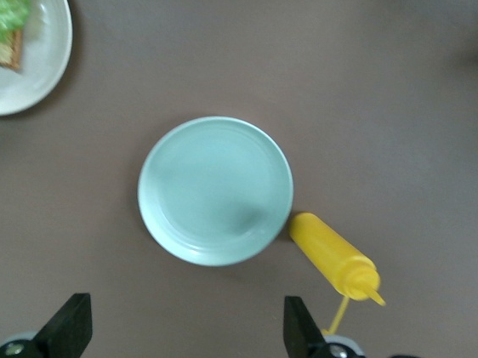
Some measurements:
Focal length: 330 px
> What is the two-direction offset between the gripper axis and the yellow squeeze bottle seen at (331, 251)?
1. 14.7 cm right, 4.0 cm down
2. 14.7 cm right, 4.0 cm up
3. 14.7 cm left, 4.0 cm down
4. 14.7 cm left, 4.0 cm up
1
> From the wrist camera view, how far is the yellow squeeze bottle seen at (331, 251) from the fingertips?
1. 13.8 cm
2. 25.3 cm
2
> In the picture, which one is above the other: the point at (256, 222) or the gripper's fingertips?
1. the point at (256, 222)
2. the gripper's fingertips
1
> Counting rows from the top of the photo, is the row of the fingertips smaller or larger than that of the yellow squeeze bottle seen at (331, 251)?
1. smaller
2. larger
2
